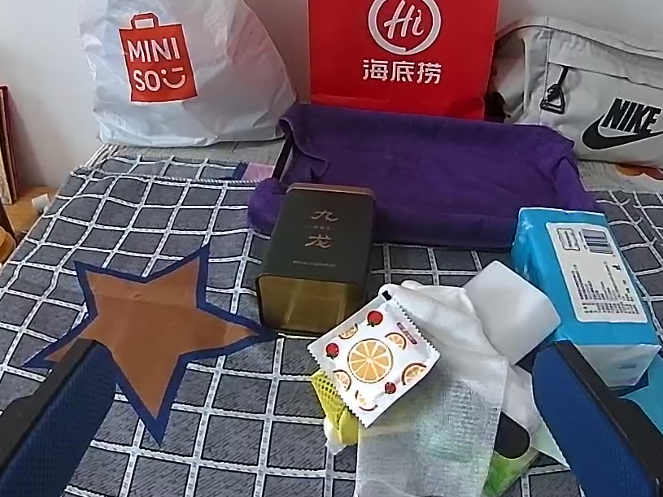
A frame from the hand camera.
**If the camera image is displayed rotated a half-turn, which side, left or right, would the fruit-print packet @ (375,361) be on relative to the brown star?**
left

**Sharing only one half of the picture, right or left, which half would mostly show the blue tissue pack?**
right

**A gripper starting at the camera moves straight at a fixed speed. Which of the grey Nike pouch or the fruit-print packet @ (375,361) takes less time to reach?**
the fruit-print packet

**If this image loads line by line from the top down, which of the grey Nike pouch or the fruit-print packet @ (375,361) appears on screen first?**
the grey Nike pouch

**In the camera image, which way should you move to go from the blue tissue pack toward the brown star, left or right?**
left

